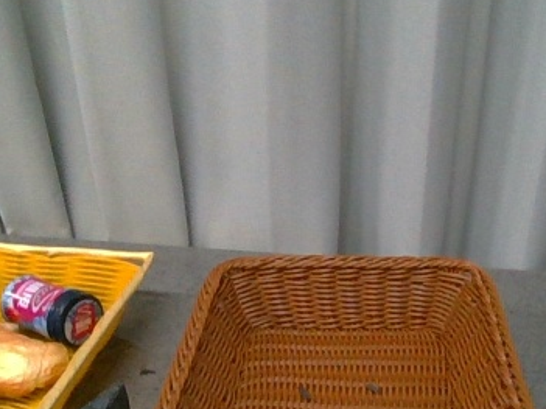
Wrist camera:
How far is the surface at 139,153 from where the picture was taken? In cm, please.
It's about 64.9 cm away.
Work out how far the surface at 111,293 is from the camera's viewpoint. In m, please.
Depth: 0.564 m.
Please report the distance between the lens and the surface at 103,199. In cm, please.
It's about 68.4 cm away.
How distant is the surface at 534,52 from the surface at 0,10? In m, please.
Close to 0.496 m.
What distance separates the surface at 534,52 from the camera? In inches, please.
About 22.2 in.
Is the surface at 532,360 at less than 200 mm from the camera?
no
